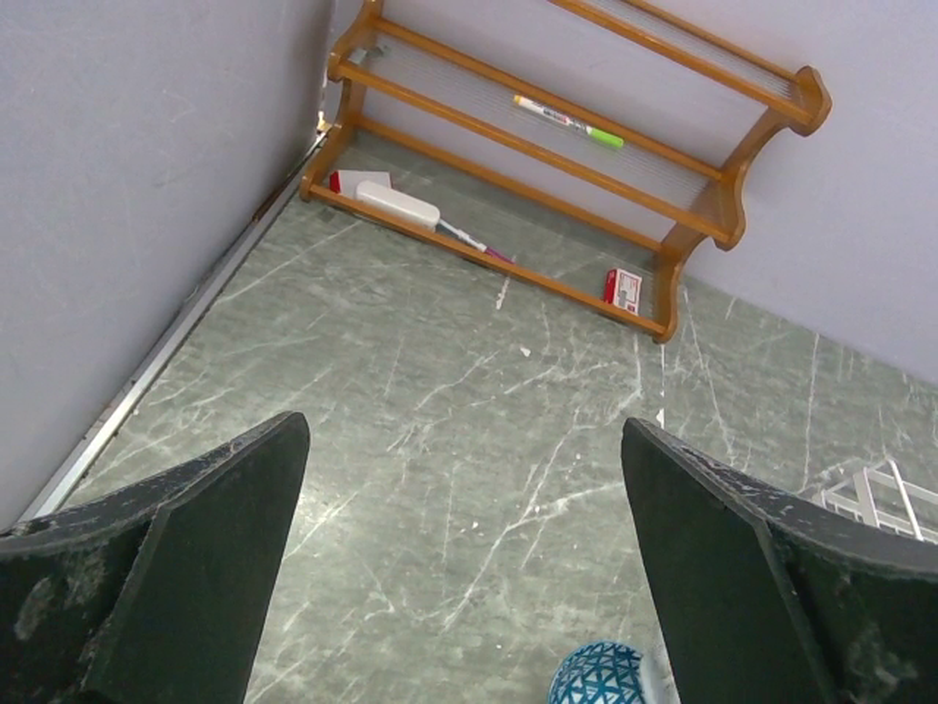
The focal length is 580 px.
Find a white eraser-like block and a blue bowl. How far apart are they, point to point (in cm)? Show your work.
White eraser-like block: pixel (392, 201), depth ≈ 68.4 cm
Blue bowl: pixel (597, 673), depth ≈ 40.5 cm
Difference in the image plane ≈ 44.8 cm
Depth difference = 68.4 - 40.5 = 27.9 cm
Total distance = √(difference in the image plane² + depth difference²) = √(44.8² + 27.9²) = 52.8 cm
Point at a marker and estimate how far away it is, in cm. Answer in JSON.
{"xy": [564, 121], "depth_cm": 69.4}
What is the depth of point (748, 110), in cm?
67.9
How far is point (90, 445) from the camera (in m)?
0.460
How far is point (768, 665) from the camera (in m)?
0.075
